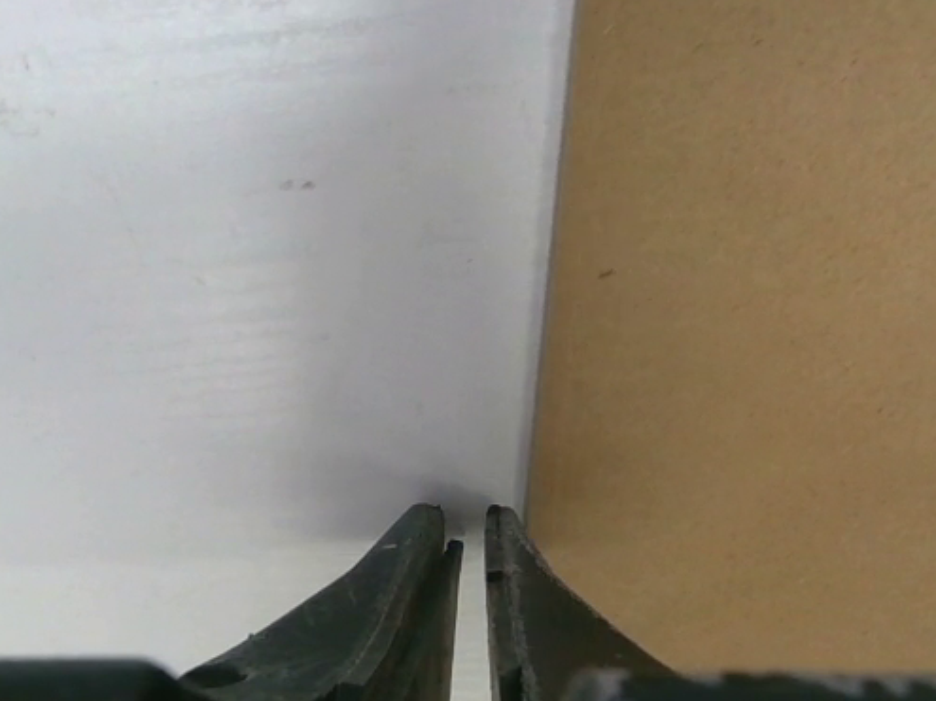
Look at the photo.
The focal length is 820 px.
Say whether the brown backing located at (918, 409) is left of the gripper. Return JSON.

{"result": false}

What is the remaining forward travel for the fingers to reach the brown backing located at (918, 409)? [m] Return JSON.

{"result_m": 0.011}

